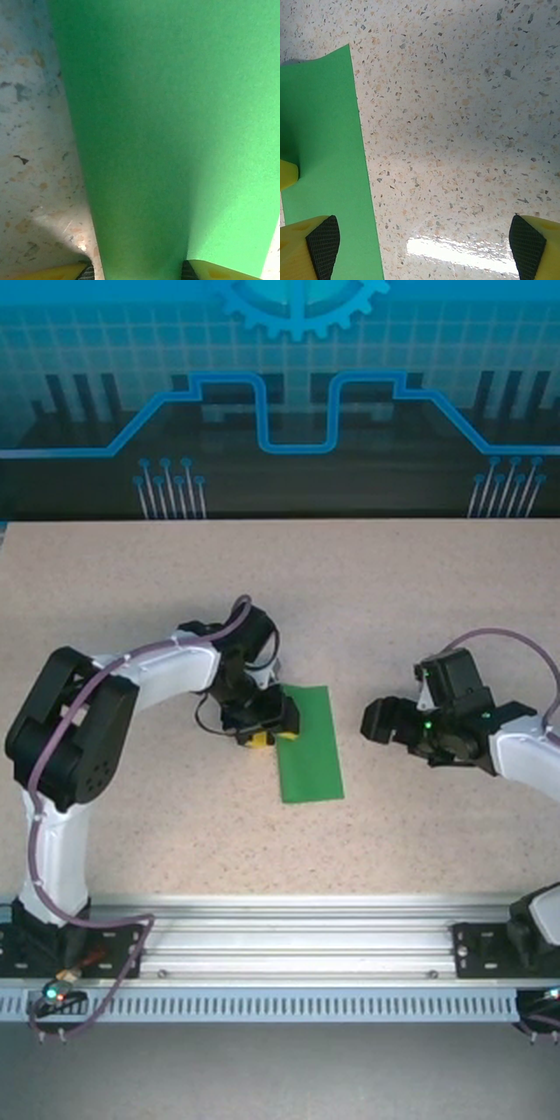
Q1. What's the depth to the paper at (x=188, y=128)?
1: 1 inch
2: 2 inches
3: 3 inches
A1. 3

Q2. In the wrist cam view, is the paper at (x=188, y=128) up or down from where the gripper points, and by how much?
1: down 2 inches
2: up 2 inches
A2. 2

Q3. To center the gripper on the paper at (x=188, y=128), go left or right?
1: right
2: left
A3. 1

